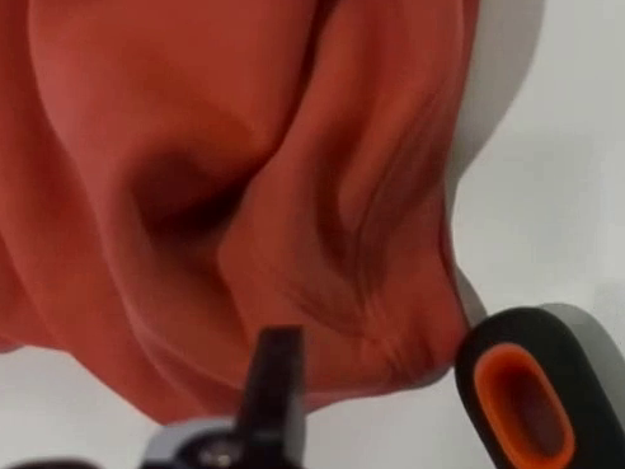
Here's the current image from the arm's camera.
(1) Checking: how far is the shirt seen at 168,50 from my camera right now?
(1) 95.6 centimetres (2) 52.0 centimetres (3) 175.8 centimetres (4) 28.3 centimetres
Solution: 4
(2) Checking: how far is the point at 286,319 from my camera right now?
(1) 27.1 centimetres (2) 15.6 centimetres
Solution: 1
(3) Checking: how far is the point at 71,308 from my camera right now?
(1) 6.6 centimetres (2) 31.0 centimetres (3) 14.3 centimetres (4) 3.0 centimetres
Solution: 2
(4) Checking: how far is the point at 175,342 from my camera right now?
(1) 42.8 centimetres (2) 26.3 centimetres
Solution: 2
(5) Checking: how far is the point at 507,397 from my camera right now?
(1) 41.4 centimetres (2) 10.5 centimetres (3) 26.2 centimetres (4) 16.5 centimetres
Solution: 3
